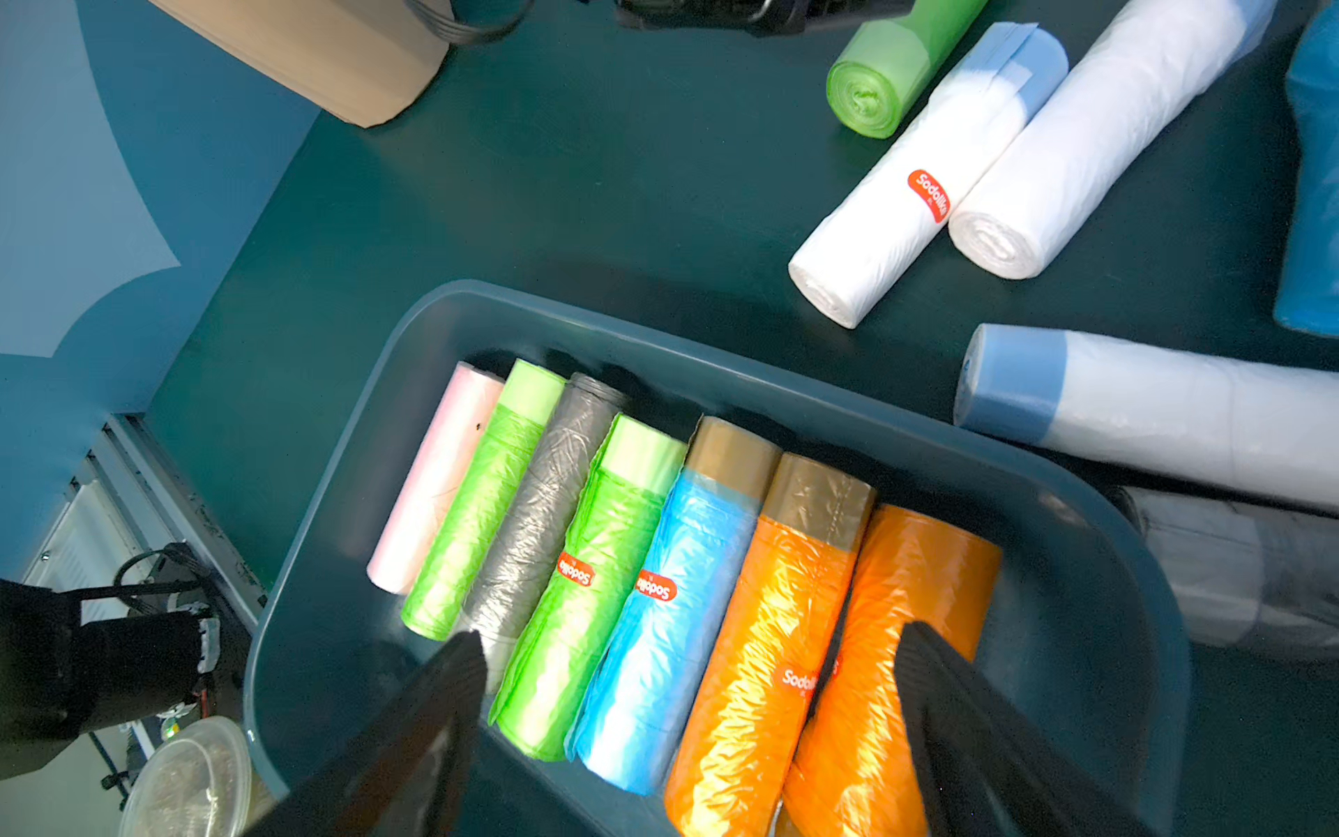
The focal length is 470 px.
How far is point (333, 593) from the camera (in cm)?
27.4
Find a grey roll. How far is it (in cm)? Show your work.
Position in the image: (509, 582)
Endpoints: (504, 518), (563, 545)
Size in pixels = sqrt((563 - 504)^2 + (545 - 518)^2) = 65 px
Real size ≈ 3.3 cm
Distance = focal length * real size / size in pixels = 470 * 3.3 / 65 = 23.9 cm
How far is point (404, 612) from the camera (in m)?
0.26
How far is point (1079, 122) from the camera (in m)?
0.20
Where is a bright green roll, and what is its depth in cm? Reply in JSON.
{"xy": [895, 54], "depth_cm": 23.6}
